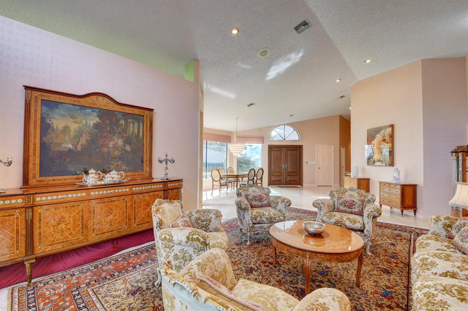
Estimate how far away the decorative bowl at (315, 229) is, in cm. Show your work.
Opposite edges: (302, 226), (324, 229)
True size ≈ 27.2 cm
Size in pixels = sqrt((324 - 302)^2 + (229 - 226)^2) = 22 px
Focal length ≈ 190 px
Depth = focal length * true size / size in pixels = 190 * 27.2 / 22 = 234.9 cm
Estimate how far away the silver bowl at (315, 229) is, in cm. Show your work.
Opposite edges: (302, 226), (324, 229)
True size ≈ 27.3 cm
Size in pixels = sqrt((324 - 302)^2 + (229 - 226)^2) = 22 px
Depth = focal length * true size / size in pixels = 190 * 27.3 / 22 = 235.8 cm
